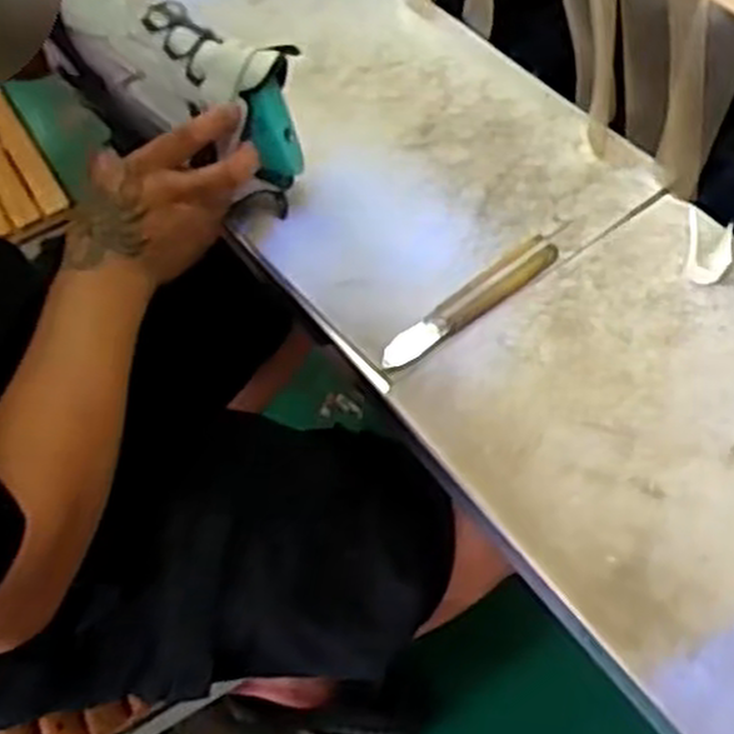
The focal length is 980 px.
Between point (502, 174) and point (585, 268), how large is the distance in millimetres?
145

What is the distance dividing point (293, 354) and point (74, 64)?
1.532 feet

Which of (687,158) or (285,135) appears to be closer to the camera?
(687,158)

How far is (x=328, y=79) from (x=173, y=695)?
577 millimetres

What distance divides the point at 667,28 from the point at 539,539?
388mm

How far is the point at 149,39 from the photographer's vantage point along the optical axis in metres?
0.790

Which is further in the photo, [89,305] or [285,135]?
[285,135]

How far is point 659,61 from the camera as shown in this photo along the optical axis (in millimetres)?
726

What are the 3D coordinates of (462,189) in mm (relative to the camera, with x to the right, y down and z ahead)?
(88, -159, 858)

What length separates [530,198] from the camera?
823mm

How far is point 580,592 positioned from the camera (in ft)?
1.991

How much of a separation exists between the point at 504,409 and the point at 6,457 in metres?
0.311

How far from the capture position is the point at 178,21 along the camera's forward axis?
2.691ft

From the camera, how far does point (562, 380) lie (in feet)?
2.295

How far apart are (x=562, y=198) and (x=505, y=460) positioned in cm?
26.5

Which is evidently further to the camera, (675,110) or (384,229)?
(384,229)

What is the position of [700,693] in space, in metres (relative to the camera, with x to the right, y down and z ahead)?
(0.197, 0.191, 0.553)

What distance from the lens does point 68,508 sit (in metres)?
0.630

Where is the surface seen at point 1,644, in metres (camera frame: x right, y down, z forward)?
(-0.209, 0.164, 0.652)

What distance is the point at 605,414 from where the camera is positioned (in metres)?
0.682

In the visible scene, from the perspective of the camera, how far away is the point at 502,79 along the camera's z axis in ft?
2.987
